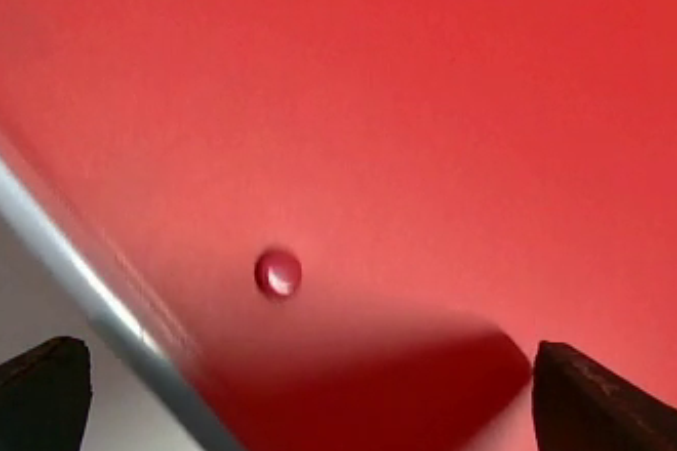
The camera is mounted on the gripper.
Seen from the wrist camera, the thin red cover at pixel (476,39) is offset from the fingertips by 31 mm right.
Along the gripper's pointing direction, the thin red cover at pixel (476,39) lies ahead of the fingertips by 44 mm.
